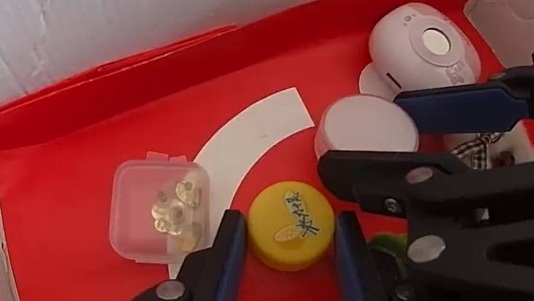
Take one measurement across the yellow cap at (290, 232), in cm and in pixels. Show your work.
True span ≈ 3.1 cm
Opposite edges: (290, 181), (290, 271)
Span in pixels = 271 - 181 = 90 px
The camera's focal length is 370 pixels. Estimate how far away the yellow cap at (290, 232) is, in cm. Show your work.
Depth = focal length * true span / span in pixels = 370 * 3.1 / 90 = 12.7 cm
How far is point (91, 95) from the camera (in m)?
0.124
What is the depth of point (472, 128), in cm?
14.1
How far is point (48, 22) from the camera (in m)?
0.095
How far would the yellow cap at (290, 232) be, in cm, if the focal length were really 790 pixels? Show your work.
Depth = focal length * true span / span in pixels = 790 * 3.1 / 90 = 27.2 cm
